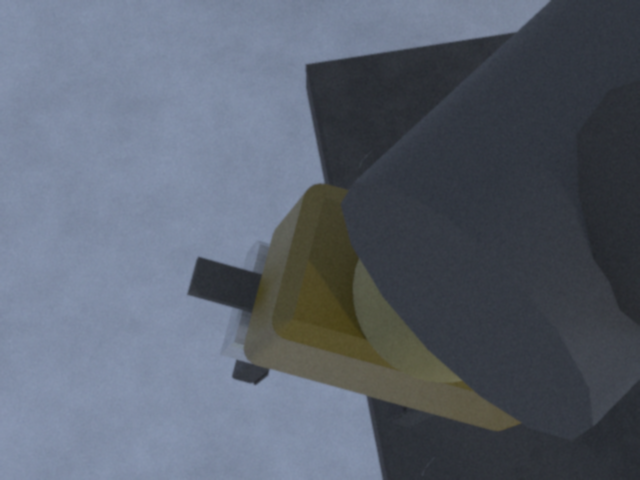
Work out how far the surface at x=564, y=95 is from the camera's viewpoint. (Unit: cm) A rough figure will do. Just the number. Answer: 38
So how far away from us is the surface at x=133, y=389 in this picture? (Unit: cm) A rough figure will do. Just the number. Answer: 196
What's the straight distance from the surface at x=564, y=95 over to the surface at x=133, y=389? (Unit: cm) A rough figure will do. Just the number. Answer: 160
